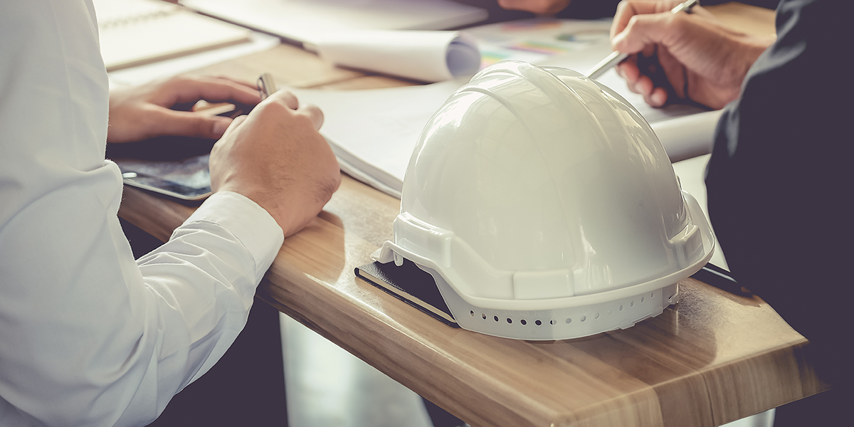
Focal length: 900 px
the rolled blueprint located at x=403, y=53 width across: 69 mm
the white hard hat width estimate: 227 mm
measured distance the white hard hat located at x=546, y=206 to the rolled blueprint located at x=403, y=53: 717 mm
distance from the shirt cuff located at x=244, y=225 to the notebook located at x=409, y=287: 176 mm
